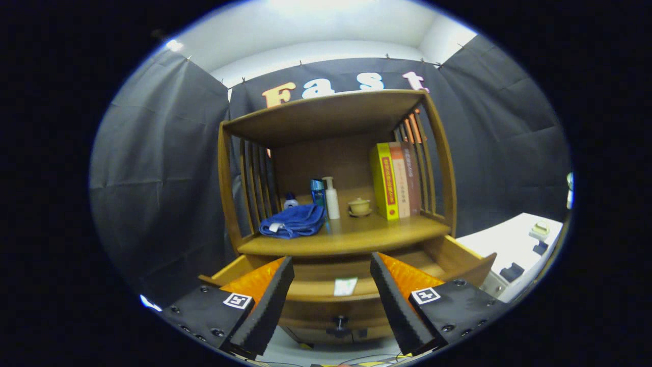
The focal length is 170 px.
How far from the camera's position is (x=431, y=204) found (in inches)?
16.86

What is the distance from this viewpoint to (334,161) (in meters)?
0.729

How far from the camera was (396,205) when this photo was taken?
1.698ft

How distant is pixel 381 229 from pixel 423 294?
39.5cm

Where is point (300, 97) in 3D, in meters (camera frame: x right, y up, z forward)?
(-0.269, 0.965, 1.275)

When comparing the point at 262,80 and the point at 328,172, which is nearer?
the point at 328,172

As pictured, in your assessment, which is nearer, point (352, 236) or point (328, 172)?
point (352, 236)

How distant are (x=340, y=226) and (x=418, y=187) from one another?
11.92 inches

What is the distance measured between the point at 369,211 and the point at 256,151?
1.717ft

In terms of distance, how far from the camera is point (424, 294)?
0.197 feet

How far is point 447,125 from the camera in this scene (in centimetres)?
104.5

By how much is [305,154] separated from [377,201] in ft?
1.306

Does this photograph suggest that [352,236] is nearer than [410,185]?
Yes

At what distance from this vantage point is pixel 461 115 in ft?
3.317

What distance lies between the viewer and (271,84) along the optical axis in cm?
131.0

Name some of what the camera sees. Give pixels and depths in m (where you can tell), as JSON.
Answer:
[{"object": "countertop", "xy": [346, 237], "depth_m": 0.422}, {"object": "white pump bottle", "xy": [332, 197], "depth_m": 0.667}, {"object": "pale paper slip", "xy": [345, 286]}, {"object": "wooden shelf roof", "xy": [326, 114], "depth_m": 0.467}, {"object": "small blue-capped jar", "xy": [290, 202]}, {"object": "white table", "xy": [514, 241]}]

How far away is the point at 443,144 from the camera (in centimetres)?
32.6

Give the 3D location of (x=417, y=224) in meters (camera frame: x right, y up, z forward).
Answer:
(0.247, -0.111, 0.415)
